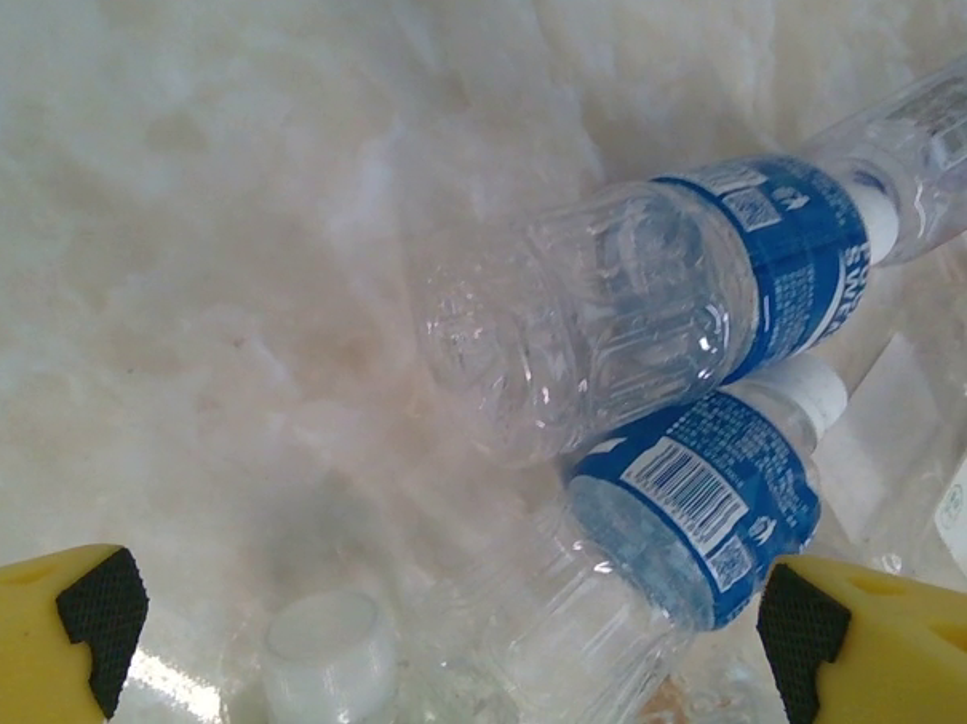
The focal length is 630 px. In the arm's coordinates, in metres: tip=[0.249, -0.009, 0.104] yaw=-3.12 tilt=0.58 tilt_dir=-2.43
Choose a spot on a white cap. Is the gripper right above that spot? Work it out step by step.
White cap: pixel (325, 651)
Spot straight below the gripper: (299, 445)
Error right in the image ≈ -0.003 m
Error up in the image ≈ -0.042 m
Image right, in the arm's axes = (cos(yaw), sin(yaw)) = (cos(-3.12), sin(-3.12)) = (-1.000, -0.022)
Image up, in the arm's axes = (-sin(yaw), cos(yaw)) = (0.022, -1.000)
Move = error right × image right + error up × image up = -0.003 × (-1.000, -0.022) + (-0.042) × (0.022, -1.000) = (0.002, 0.042) m
New position = tip + move = (0.249, -0.009) + (0.002, 0.042) = (0.251, 0.033) m
Length of the move = √(0.002² + 0.042²) = 0.042 m
Lined up (within 0.02 m)? 0.042 ≥ 0.02, so no
